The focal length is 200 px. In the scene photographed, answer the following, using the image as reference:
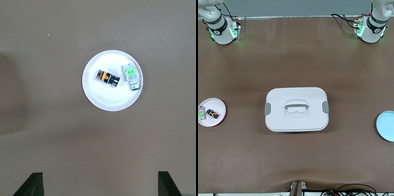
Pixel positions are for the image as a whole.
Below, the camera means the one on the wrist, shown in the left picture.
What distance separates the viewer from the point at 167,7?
1.847 ft

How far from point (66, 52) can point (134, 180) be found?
0.48 metres

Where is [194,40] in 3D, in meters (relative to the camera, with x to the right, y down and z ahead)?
(0.290, -0.173, 0.571)

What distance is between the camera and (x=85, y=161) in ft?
2.17

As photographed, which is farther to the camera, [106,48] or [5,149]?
[5,149]

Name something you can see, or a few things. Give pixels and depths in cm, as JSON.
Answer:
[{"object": "orange switch", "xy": [107, 78], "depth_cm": 57.4}, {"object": "white plate", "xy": [113, 101], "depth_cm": 61.5}]

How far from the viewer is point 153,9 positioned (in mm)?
567

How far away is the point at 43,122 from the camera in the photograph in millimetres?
649

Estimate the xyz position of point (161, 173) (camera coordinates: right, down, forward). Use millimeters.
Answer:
(48, 57, 141)

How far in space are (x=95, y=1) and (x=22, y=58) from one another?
27.8cm

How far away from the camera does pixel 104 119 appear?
632 millimetres

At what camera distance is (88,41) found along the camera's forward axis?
1.960ft

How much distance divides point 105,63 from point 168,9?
0.790ft

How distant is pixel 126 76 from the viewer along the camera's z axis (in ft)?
1.91

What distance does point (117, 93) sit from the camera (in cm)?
61.0

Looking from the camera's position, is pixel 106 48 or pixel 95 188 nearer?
pixel 106 48

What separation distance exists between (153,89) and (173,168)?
0.28 meters
